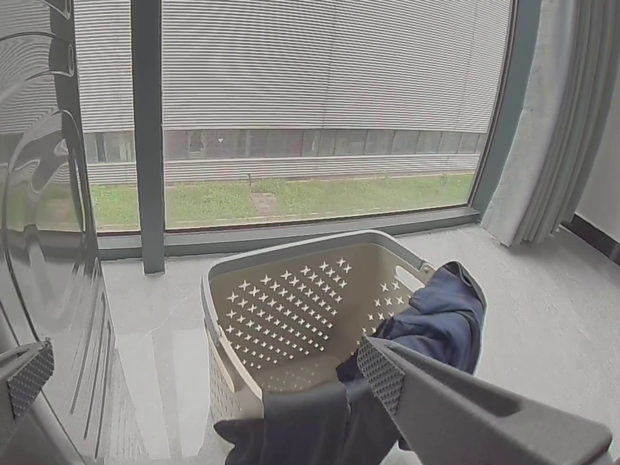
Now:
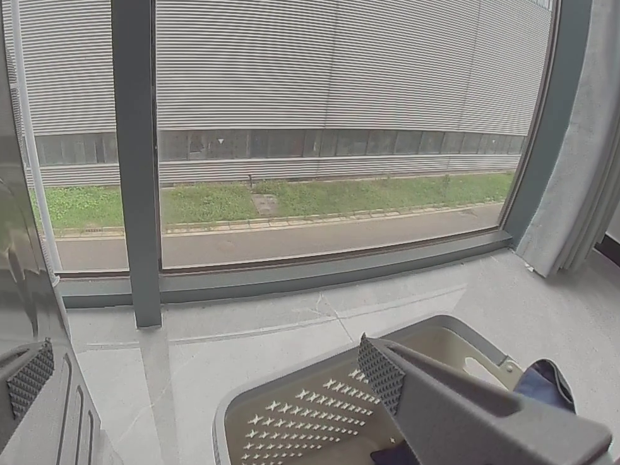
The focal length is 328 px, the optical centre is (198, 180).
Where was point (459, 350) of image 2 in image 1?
[389, 260]
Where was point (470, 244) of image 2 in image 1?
[439, 216]
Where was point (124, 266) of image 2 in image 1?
[136, 229]
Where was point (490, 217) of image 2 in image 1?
[458, 194]
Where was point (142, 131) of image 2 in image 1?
[152, 108]
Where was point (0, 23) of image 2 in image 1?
[72, 28]
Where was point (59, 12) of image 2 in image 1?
[87, 18]
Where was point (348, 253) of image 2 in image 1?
[324, 220]
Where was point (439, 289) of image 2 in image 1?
hidden
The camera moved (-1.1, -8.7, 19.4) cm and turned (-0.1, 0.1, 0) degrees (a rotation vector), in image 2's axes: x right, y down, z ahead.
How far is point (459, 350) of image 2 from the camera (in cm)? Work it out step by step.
In image 1: (389, 260)
Lens distortion: too large to triangulate
Depth ~ 34.8 cm
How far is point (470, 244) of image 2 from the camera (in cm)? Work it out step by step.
In image 1: (439, 216)
Lens distortion: too large to triangulate
Depth ~ 101.4 cm
